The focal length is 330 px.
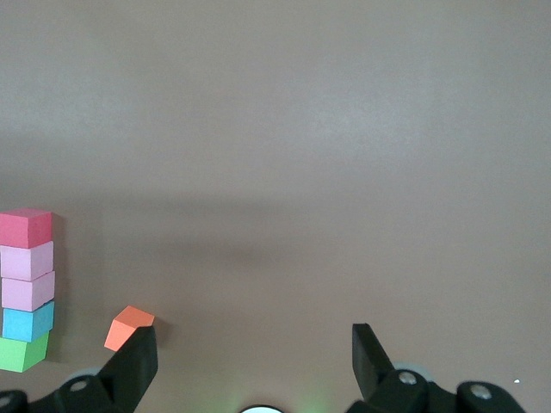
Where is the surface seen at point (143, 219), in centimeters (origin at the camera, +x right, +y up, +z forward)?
(-26.6, -2.4, 65.7)

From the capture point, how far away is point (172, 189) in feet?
2.106

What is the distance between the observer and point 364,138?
0.601m

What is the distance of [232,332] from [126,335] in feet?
0.662

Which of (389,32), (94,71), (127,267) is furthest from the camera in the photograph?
(127,267)

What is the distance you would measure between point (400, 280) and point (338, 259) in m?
0.126

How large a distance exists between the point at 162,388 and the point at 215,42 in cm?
71.3

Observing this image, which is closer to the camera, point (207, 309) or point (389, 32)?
point (389, 32)

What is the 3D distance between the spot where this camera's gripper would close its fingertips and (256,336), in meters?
0.557

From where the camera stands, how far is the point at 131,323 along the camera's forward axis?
63.9 cm

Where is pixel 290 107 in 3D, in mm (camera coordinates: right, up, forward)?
(23, 182, 601)

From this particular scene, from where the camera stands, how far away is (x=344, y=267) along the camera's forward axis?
643 mm

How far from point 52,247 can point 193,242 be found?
0.296 meters

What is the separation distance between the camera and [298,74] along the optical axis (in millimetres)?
591

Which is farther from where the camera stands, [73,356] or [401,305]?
[73,356]

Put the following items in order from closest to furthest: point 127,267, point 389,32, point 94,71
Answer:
point 389,32
point 94,71
point 127,267

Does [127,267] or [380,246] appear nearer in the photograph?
[380,246]

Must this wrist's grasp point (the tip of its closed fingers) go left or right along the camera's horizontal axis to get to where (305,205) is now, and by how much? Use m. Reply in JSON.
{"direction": "right", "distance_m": 0.063}

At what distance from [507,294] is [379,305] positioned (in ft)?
0.792

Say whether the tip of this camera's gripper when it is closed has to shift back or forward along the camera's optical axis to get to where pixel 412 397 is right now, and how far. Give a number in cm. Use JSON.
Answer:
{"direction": "back", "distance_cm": 6.8}

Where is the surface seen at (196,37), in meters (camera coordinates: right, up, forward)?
(-0.145, 0.305, 0.592)

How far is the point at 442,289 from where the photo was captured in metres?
0.636

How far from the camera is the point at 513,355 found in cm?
64.7

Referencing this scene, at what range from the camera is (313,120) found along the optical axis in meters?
0.602

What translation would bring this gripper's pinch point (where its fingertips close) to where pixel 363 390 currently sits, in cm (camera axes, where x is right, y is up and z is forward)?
(4.6, -1.4, -3.0)

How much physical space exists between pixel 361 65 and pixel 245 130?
23.3 centimetres

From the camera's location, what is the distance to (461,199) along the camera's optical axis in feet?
1.988
